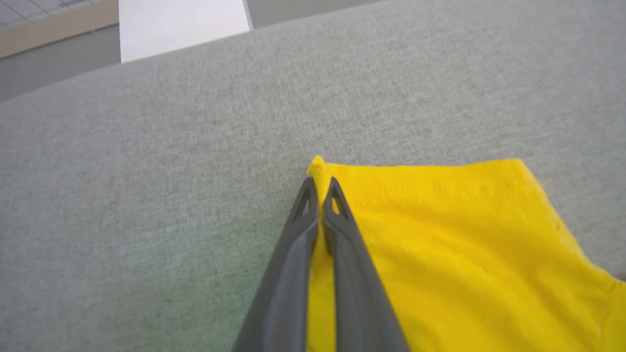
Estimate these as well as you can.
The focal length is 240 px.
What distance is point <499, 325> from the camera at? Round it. 9 centimeters
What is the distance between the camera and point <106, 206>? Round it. 11 centimeters
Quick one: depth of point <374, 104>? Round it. 12 centimeters
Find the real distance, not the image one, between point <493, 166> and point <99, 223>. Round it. 19 centimeters
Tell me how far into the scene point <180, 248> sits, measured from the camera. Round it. 10 centimeters
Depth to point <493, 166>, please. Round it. 11 centimeters
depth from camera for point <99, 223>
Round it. 11 centimeters
